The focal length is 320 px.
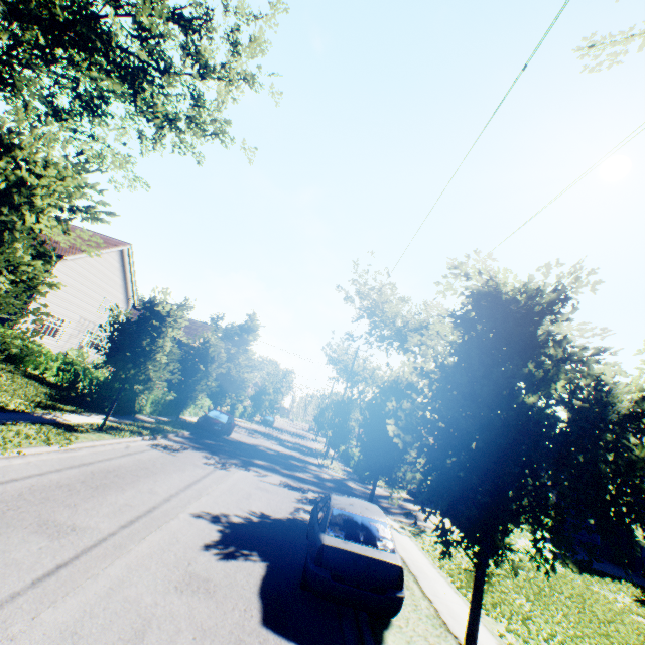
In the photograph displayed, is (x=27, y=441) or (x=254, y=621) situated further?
(x=27, y=441)

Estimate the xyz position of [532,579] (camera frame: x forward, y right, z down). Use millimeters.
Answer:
(11867, 7732, 9475)

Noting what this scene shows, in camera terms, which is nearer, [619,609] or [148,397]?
[619,609]

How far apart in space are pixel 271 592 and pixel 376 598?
76.6 inches

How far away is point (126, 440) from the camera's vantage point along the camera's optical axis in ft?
42.8

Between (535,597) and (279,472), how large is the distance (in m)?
11.9

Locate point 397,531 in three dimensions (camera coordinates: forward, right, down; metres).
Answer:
(13.40, 3.12, 8.69)

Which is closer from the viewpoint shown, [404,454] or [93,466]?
[93,466]

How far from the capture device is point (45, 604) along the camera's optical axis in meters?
4.05

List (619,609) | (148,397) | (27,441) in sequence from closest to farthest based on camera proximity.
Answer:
(27,441) → (619,609) → (148,397)

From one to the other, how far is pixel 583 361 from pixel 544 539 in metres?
2.84

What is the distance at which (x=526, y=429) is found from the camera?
14.6 feet

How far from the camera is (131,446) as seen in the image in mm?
12695

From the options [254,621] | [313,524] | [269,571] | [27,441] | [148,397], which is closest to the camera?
[254,621]

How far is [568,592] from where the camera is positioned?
37.9ft

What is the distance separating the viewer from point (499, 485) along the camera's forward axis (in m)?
5.00

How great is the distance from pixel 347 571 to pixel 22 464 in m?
8.05

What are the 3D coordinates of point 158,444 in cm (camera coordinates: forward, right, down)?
(1458, -740, 554)

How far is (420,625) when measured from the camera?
256 inches

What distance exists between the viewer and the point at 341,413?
97.6ft

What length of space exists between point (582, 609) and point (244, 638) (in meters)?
11.8

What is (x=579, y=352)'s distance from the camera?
525 cm

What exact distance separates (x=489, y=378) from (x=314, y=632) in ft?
16.8
